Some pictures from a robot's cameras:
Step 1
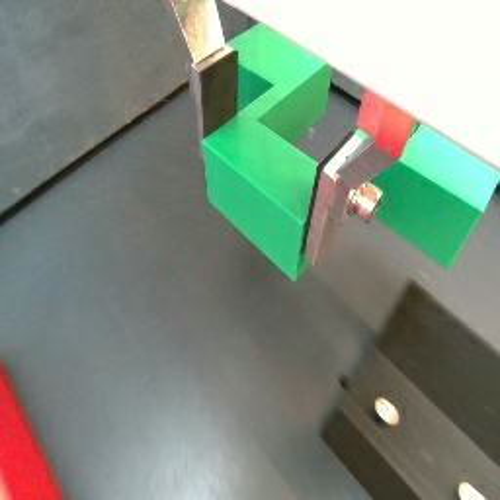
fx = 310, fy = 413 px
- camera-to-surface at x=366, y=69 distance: 6.8 cm.
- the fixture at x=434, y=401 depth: 18.4 cm.
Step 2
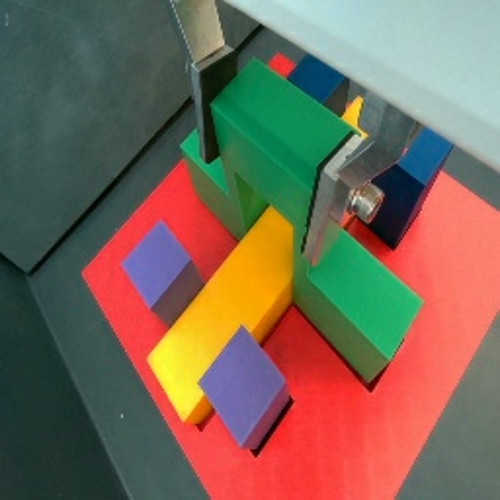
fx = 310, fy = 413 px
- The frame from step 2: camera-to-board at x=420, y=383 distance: 17.7 cm.
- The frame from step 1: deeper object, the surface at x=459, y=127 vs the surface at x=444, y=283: The surface at x=444, y=283.
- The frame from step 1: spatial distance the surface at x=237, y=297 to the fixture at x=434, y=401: 13.5 cm.
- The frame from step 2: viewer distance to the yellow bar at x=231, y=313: 18.0 cm.
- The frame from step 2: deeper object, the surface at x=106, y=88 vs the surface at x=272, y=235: The surface at x=106, y=88.
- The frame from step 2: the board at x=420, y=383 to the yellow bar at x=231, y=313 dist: 11.5 cm.
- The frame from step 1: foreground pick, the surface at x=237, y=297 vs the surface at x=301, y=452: The surface at x=301, y=452.
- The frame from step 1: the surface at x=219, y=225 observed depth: 25.6 cm.
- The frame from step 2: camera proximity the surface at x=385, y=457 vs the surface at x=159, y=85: The surface at x=385, y=457.
